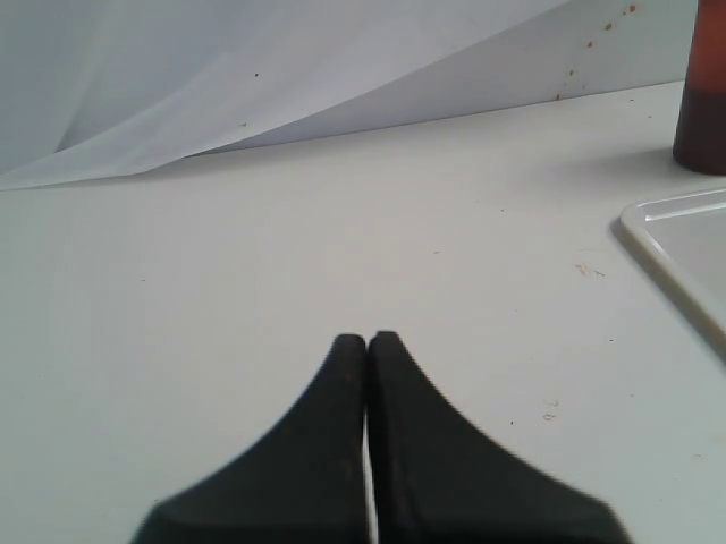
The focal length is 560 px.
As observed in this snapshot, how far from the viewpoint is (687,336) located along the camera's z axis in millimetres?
346

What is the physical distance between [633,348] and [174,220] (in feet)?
1.391

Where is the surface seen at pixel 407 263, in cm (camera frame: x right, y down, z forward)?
(3.7, 1.3, 44.6)

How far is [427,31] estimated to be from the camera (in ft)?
1.877

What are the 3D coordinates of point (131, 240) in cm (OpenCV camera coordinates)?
(-22.1, -0.6, 53.8)

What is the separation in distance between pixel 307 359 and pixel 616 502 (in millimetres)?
195

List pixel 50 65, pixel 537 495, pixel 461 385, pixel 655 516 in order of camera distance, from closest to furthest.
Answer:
pixel 537 495 < pixel 655 516 < pixel 461 385 < pixel 50 65

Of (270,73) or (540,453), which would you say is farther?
(270,73)

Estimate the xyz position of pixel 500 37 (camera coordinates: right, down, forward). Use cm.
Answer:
(15.2, -22.7, 61.2)

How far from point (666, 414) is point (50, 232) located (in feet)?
1.839

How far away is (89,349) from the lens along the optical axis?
415 mm

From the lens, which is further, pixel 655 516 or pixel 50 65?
pixel 50 65

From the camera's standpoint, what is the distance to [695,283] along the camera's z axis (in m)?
0.378

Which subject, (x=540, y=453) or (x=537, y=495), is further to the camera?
(x=540, y=453)

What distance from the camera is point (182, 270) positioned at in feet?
1.589

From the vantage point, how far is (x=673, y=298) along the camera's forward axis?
373 mm

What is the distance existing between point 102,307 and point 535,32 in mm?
515

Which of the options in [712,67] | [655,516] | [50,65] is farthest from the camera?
[50,65]

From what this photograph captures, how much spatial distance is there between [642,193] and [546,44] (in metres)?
0.232

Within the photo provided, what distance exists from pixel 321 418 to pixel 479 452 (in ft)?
0.080

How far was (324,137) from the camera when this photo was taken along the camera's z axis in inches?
26.71

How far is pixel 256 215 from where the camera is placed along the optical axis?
0.546 m

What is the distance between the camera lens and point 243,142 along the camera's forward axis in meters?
0.672
